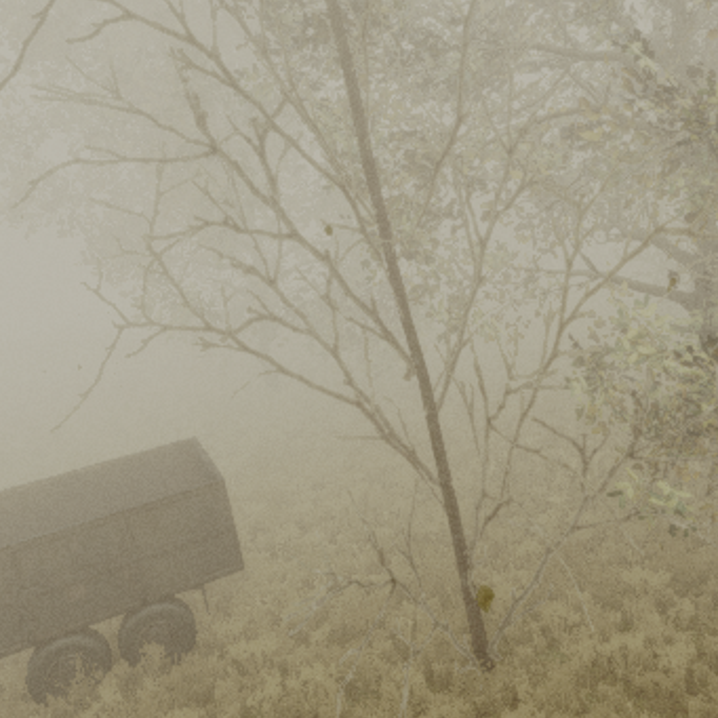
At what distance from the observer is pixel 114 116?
682 inches

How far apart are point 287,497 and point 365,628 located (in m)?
5.89

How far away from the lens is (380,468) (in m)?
15.2

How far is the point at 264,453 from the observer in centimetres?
1736

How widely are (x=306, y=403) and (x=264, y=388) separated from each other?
405 centimetres

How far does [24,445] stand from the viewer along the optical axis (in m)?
24.1

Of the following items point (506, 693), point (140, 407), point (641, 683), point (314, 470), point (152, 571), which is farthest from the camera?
point (140, 407)

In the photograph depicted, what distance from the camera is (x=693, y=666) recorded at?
777 cm

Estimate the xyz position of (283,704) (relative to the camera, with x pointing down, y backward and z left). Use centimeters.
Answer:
(419, -827, 89)

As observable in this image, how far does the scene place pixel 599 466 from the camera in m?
13.7

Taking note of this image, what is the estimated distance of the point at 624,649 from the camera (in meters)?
8.33

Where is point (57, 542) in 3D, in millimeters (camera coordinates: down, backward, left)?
(2477, -9364, 4020)

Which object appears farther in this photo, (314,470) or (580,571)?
(314,470)

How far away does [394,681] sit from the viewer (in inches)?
336

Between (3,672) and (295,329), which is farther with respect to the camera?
(3,672)

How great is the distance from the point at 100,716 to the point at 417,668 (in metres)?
4.14

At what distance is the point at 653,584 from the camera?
8.96 m

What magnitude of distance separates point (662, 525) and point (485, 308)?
76.9ft

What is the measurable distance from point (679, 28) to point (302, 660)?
38.0ft

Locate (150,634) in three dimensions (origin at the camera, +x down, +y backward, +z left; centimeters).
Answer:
(399, -995, 297)

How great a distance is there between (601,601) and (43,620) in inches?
304

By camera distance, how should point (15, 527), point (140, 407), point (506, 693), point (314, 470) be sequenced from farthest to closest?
point (140, 407) → point (314, 470) → point (15, 527) → point (506, 693)

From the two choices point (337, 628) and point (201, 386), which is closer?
point (337, 628)
